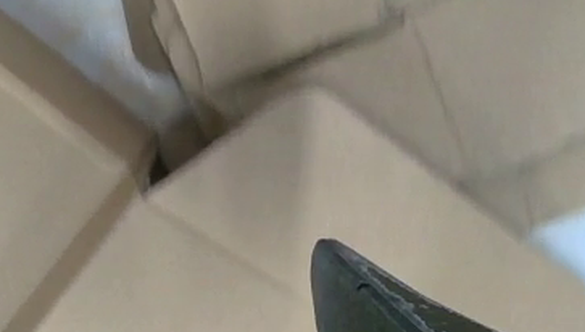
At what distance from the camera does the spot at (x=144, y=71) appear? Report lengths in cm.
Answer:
25.4 centimeters
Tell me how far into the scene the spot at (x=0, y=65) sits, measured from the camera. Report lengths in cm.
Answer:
19.7 centimeters
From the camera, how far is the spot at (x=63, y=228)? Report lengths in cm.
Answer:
26.4 centimeters
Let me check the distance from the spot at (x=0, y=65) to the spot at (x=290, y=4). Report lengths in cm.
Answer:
9.1 centimeters
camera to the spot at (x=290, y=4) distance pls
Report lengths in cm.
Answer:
21.8 centimeters
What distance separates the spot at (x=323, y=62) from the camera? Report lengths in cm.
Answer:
22.6 centimeters
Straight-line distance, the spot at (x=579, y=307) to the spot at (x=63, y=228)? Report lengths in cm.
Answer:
18.9 centimeters
